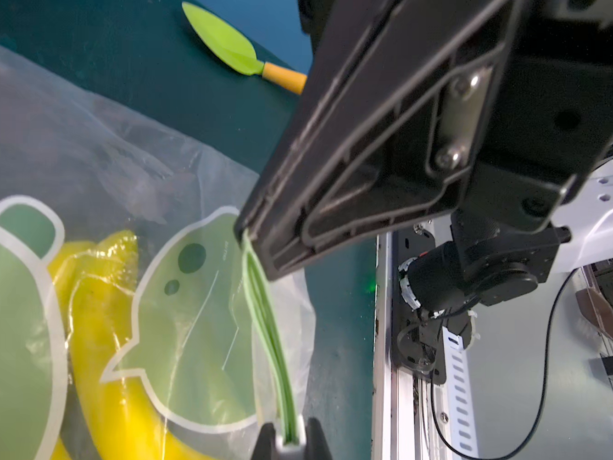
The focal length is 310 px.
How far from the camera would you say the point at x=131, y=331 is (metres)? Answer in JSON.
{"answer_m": 0.190}

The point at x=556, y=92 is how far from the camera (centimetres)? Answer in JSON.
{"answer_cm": 8.9}

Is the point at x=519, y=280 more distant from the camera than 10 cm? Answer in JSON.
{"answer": true}

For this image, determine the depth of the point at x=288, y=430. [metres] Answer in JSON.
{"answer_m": 0.086}

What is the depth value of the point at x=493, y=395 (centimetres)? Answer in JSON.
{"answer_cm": 37.1}

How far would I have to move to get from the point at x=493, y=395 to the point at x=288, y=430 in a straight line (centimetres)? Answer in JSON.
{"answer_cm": 38.6}

